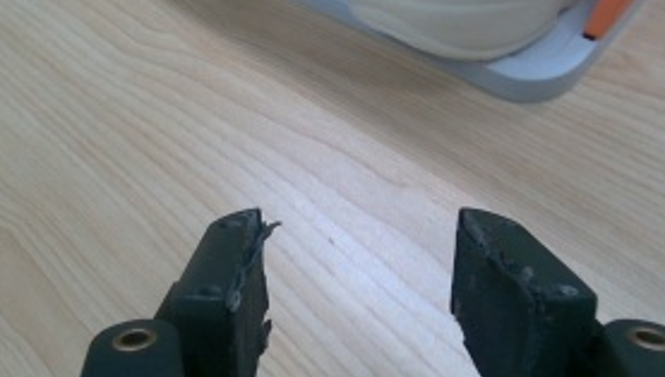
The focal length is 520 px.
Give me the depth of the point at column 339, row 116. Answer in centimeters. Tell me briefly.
Around 22.2 centimeters.
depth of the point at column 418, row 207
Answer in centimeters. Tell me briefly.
I'd estimate 19.3 centimeters.
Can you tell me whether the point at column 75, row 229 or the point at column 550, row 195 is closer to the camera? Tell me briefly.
Looks like the point at column 550, row 195.
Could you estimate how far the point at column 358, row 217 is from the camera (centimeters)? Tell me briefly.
It's 19.5 centimeters away.
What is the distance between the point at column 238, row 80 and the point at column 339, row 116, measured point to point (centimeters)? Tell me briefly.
Approximately 5.5 centimeters.
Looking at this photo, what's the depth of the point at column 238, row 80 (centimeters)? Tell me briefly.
Roughly 24.3 centimeters from the viewpoint.
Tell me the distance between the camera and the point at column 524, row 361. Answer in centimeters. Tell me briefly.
The depth is 7.5 centimeters.
